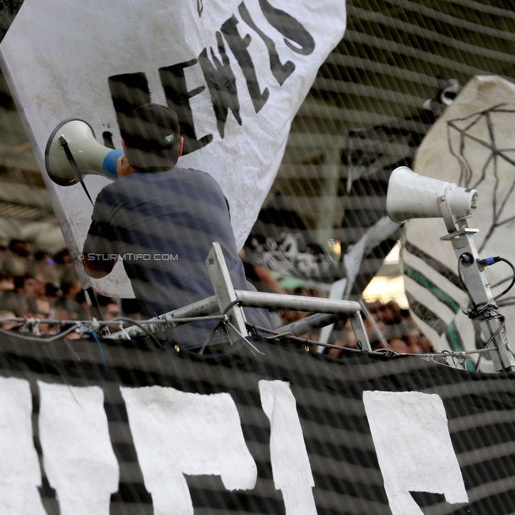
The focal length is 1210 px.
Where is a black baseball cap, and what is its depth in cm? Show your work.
Pixel: (152, 138)
Opposite edges: (152, 104), (152, 171)
Size in the image = 171 − 104 = 67 px
Real size ≈ 25.4 cm
Depth = focal length × real size ÷ size in the image = 1210 × 25.4 ÷ 67 = 458.7 cm
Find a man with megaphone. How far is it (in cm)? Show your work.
Pixel: (164, 225)
Opposite edges: (130, 115), (199, 346)
Size in the image = √((199 − 130)² + (346 − 115)²) = 241 px
Real size ≈ 88.6 cm
Depth = focal length × real size ÷ size in the image = 1210 × 88.6 ÷ 241 = 444.8 cm
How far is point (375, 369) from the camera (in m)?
4.367
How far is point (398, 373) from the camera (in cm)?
442.6
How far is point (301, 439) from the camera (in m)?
3.989
